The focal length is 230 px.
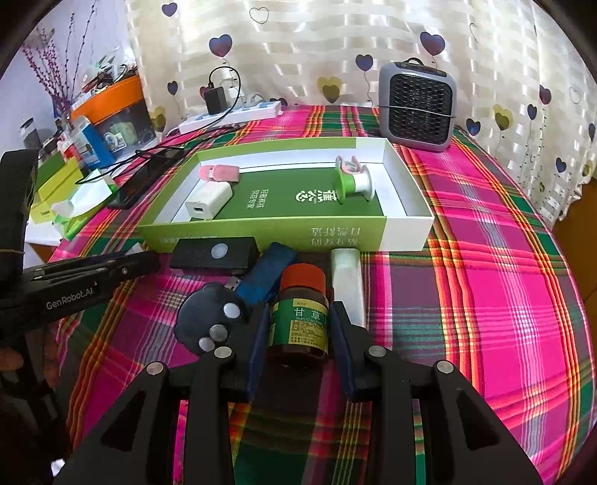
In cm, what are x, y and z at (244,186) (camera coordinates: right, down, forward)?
(-5.8, -7.1, 24.3)

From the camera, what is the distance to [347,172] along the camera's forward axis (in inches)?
8.31

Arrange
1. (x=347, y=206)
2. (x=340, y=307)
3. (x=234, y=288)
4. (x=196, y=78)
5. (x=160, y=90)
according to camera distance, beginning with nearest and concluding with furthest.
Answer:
(x=340, y=307), (x=234, y=288), (x=347, y=206), (x=160, y=90), (x=196, y=78)

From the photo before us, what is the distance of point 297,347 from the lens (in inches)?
3.84

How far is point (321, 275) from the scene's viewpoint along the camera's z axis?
5.16 inches

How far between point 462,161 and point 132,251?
1.410ft

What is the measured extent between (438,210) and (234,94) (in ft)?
1.854

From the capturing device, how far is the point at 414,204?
0.171 metres

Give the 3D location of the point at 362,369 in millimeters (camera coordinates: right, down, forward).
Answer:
(23, 42, 71)

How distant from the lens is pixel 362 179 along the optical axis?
18.9 cm

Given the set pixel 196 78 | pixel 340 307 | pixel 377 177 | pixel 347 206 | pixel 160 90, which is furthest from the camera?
pixel 196 78

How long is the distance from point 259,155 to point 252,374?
248 mm

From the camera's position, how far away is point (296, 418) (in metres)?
0.098

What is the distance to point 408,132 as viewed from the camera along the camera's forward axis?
26.7 centimetres

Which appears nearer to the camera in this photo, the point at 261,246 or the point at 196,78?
the point at 261,246

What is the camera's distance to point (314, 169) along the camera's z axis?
251 millimetres

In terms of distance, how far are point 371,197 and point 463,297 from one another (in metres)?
0.115

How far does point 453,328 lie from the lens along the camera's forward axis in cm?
11.9

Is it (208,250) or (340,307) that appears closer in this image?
(340,307)

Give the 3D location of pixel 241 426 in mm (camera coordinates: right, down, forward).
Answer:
(-30, 96, 95)

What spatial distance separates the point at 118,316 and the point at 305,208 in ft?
0.640

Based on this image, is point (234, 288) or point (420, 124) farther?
point (420, 124)

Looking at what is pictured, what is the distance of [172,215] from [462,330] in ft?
0.910
